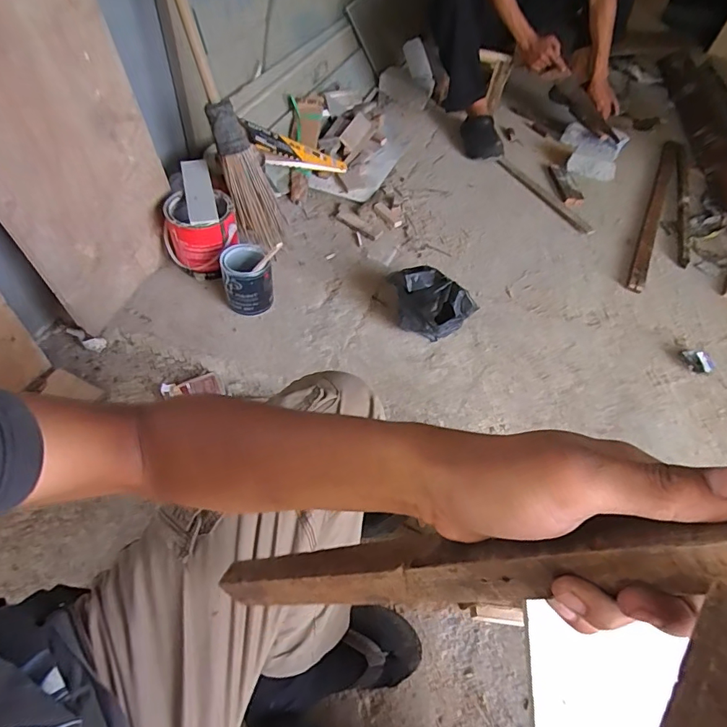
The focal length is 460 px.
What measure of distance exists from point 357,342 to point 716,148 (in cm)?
163.8

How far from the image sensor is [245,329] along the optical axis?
3.410 ft

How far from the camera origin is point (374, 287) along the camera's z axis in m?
1.140

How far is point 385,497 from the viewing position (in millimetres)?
235

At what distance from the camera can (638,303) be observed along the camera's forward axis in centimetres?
119.7

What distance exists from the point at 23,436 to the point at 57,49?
0.826 meters

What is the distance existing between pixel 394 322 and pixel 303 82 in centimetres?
91.1

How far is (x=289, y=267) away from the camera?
3.905ft

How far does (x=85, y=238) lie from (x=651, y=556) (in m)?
1.036

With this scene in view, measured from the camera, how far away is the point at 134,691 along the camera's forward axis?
39.6 cm

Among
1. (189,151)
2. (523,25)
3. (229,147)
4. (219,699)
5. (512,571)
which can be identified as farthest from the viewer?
(523,25)

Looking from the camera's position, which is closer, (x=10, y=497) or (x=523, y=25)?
(x=10, y=497)

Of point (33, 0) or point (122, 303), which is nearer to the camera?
point (33, 0)

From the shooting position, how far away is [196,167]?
1101 millimetres

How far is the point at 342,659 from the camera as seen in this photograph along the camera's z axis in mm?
637

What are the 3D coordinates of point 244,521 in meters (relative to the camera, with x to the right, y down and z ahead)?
(-0.114, 0.152, 0.442)

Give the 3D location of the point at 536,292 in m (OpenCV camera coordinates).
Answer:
(0.451, -0.185, 1.196)

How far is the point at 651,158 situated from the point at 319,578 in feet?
6.495

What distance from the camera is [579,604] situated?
0.186 meters

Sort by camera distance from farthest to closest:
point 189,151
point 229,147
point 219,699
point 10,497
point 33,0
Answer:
point 189,151, point 229,147, point 33,0, point 219,699, point 10,497

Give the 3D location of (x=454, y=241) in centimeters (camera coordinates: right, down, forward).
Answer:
(25.4, -34.3, 128.8)

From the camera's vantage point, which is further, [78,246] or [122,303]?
[122,303]

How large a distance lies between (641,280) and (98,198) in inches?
51.82
